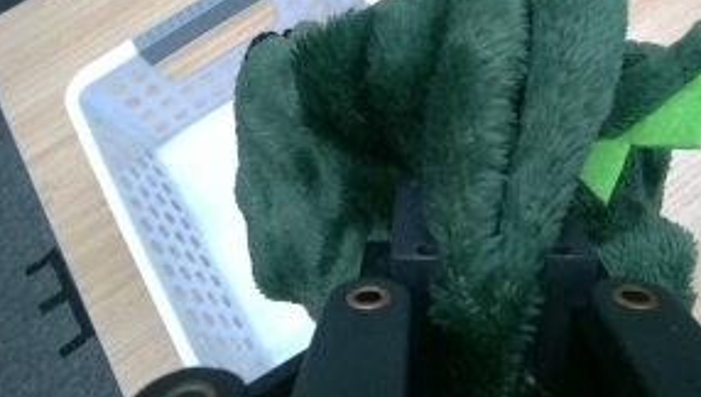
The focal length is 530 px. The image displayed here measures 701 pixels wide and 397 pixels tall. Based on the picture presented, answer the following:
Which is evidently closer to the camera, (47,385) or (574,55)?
(574,55)

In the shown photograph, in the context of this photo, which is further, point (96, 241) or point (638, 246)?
point (96, 241)

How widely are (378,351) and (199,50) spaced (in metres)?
0.32

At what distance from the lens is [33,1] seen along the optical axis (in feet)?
1.44

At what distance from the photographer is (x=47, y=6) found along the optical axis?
434 millimetres

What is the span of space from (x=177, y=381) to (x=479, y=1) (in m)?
0.07

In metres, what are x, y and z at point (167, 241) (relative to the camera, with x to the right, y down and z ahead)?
(-0.095, 0.022, 0.294)

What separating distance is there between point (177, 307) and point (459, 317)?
21.0 cm

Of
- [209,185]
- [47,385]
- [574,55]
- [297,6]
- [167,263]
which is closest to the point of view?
[574,55]

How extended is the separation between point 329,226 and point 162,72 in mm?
253

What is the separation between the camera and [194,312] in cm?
27.1

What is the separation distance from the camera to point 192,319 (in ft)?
0.87

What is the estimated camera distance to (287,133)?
129 mm

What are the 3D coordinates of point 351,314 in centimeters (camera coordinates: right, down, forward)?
(0.0, 1.5, 7.0)

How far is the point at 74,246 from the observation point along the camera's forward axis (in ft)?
1.19

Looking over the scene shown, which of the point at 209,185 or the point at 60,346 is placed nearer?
the point at 209,185

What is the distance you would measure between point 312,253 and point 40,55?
386 millimetres

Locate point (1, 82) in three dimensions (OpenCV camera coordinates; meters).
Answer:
(-0.255, -0.086, 0.419)

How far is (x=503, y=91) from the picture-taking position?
0.240 feet

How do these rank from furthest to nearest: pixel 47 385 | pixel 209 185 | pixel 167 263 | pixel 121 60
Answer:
pixel 47 385
pixel 209 185
pixel 121 60
pixel 167 263

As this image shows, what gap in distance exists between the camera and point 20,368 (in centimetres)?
102.2

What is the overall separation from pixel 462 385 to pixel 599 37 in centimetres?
5.5

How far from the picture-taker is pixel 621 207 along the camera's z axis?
3.68 inches
